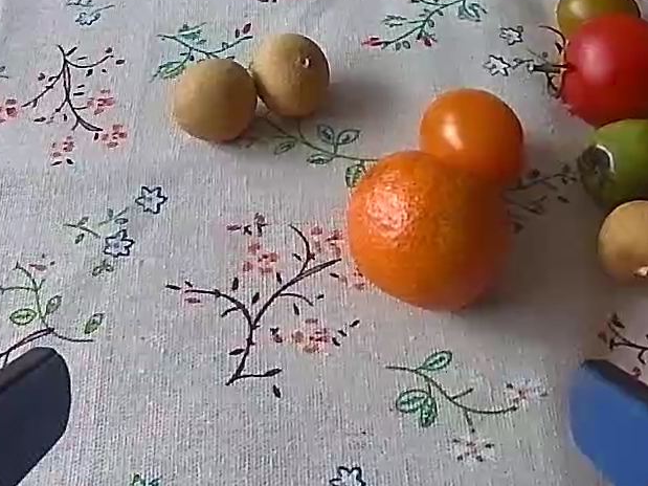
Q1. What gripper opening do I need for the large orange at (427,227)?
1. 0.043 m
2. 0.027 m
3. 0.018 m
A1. 1.

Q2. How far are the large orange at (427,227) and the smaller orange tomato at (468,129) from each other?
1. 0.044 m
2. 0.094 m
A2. 1.

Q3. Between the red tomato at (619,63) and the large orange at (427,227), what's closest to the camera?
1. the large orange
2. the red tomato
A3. 1.

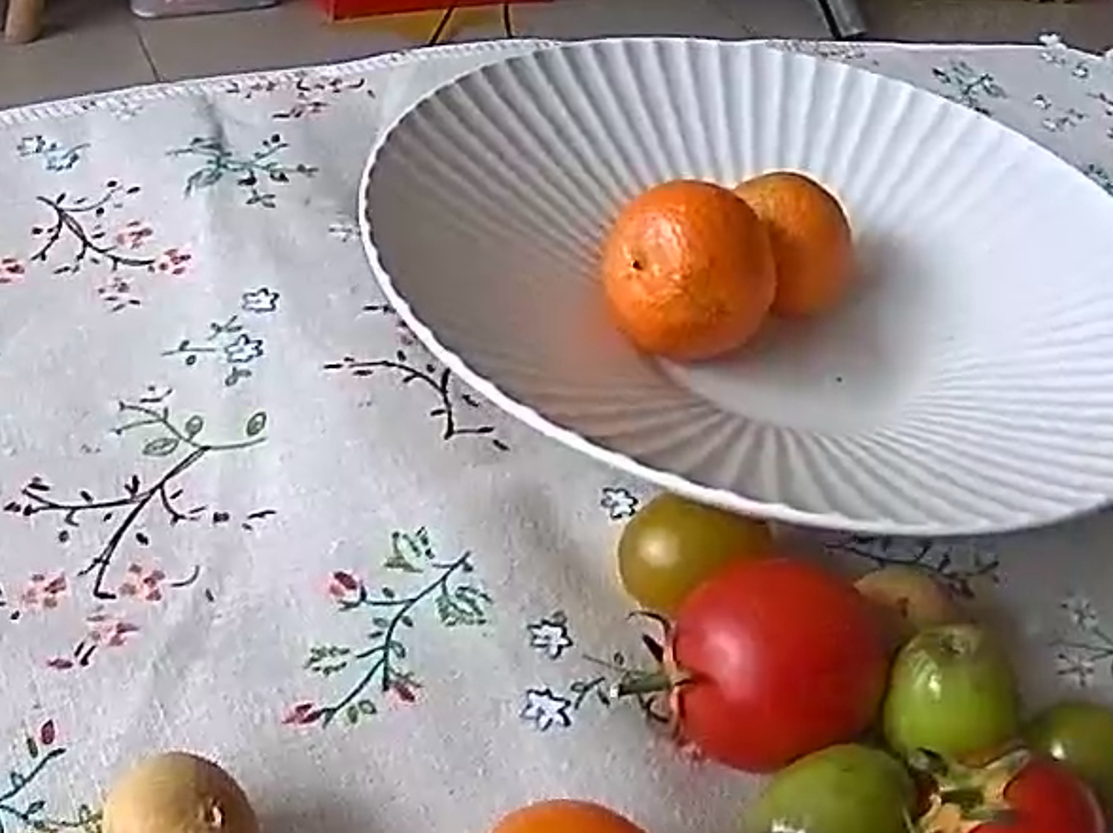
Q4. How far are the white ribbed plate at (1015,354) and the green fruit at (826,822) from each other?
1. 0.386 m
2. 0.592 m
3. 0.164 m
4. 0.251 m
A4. 3.

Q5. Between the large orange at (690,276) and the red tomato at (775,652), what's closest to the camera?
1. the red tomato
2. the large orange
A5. 1.

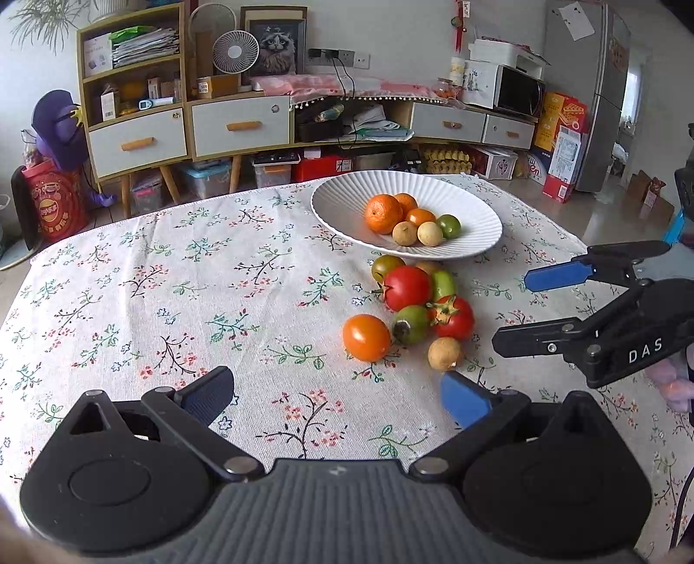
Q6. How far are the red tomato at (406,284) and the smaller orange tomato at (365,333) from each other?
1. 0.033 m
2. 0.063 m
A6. 2.

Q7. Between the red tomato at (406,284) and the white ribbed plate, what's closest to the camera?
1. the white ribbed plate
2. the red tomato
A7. 2.

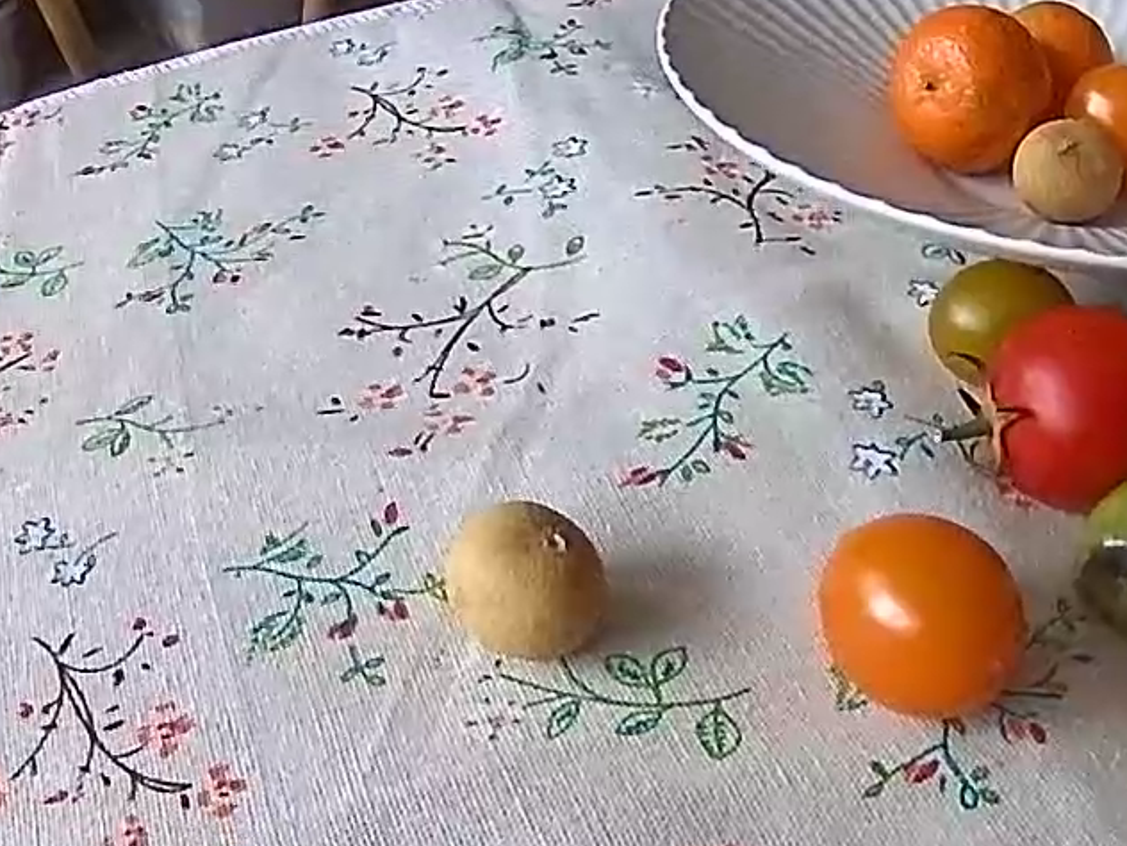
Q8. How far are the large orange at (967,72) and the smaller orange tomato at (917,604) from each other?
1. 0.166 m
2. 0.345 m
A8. 1.

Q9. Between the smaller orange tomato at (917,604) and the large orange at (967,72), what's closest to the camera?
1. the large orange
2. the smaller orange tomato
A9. 2.

